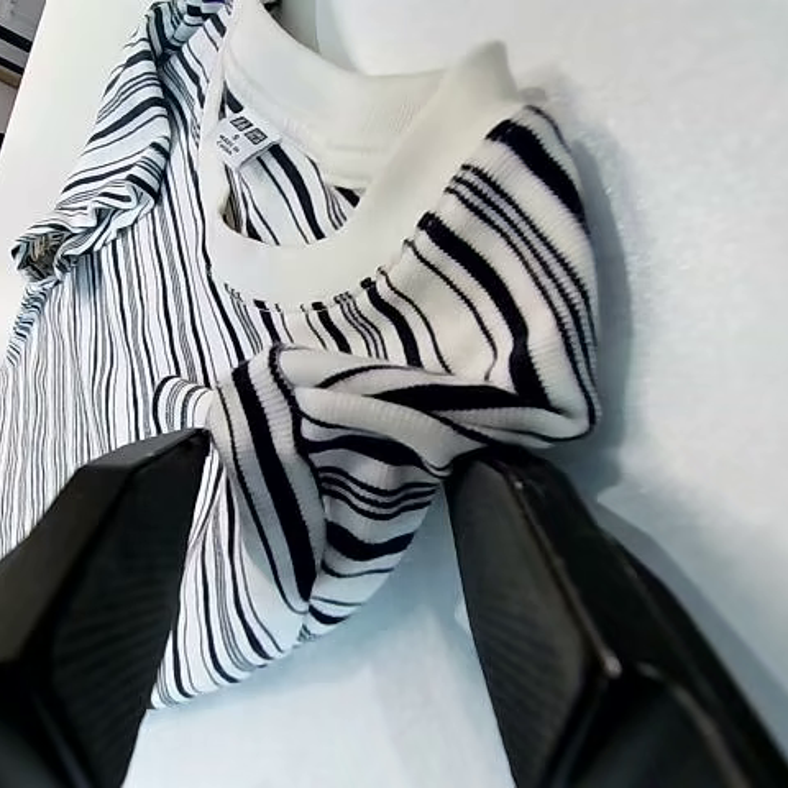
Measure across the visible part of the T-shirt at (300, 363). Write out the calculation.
Physical span ≈ 15.7 cm
Opposite edges: (244, 676), (352, 74)
Span in pixels = √((352 - 244)² + (676 - 74)²) = 612 px
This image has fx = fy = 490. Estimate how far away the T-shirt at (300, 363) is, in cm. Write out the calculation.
Depth = focal length · physical span / span in pixels = 490 · 15.7 / 612 = 12.6 cm
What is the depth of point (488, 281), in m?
0.084
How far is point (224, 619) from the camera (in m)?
0.131
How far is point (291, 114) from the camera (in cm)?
14.1
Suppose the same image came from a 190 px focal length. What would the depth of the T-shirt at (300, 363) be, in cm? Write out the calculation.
Depth = focal length · physical span / span in pixels = 190 · 15.7 / 612 = 4.9 cm
